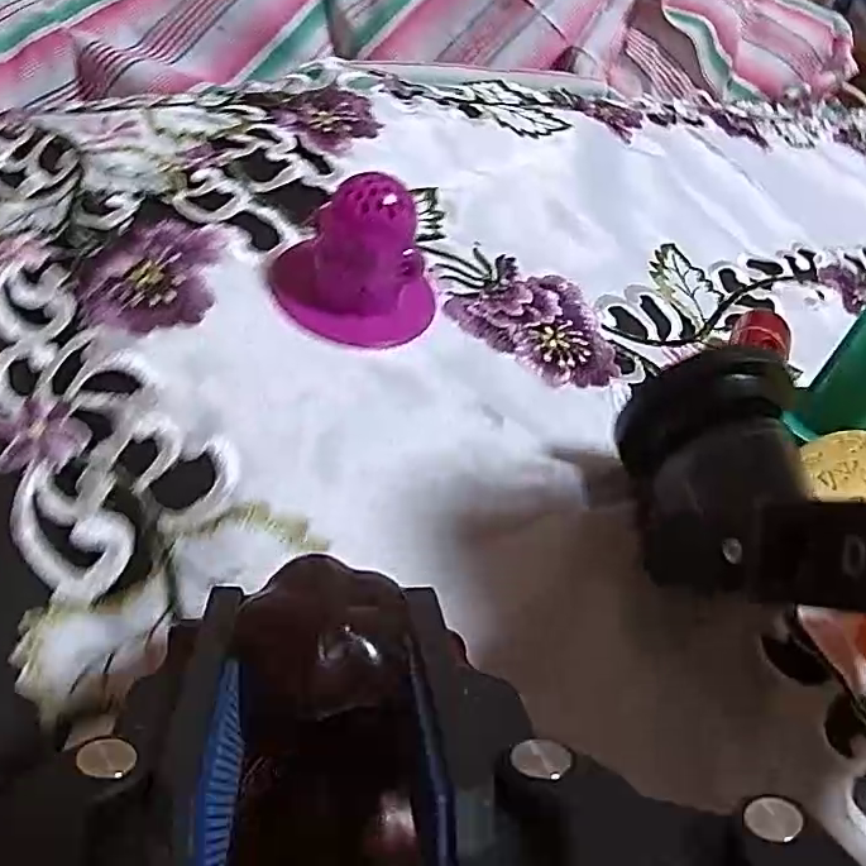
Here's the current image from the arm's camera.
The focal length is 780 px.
Input: If the dark maroon figurine at column 333, row 723 and the magenta perforated dome at column 360, row 268 were slid sideways until both sat on one line of sight from the camera, which would be hidden behind the other, the magenta perforated dome at column 360, row 268 or the dark maroon figurine at column 333, row 723?
Output: the magenta perforated dome
Input: Does the magenta perforated dome at column 360, row 268 miss out on being the less distant of it and the dark maroon figurine at column 333, row 723 from the lens?
Output: yes
